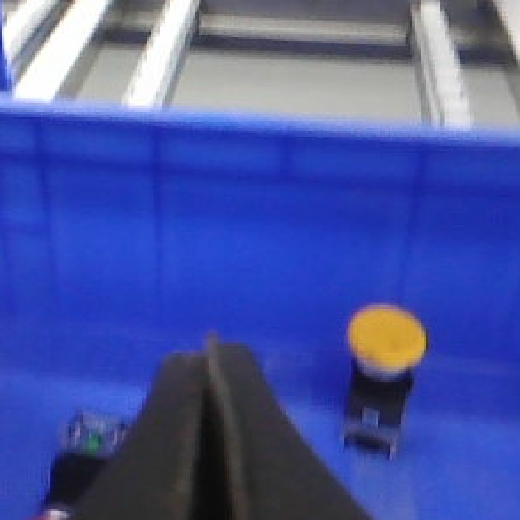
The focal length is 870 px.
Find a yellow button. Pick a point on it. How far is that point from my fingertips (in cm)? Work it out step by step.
Where the fingertips would meet: at (212, 416), depth: about 11.7 cm
Yellow button: at (386, 334), depth: about 43.5 cm
Forward = object depth - fingertip depth = 43.5 - 11.7 = 31.8 cm
Right of the fingertips: about 9.4 cm
Down from the fingertips: about 4.6 cm
Straight-line distance = sqrt(forward^2 + right^2 + down^2) = sqrt(31.8^2 + 9.4^2 + 4.6^2) = 33.5 cm
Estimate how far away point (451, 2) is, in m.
1.082
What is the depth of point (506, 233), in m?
0.465
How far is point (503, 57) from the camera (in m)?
1.017
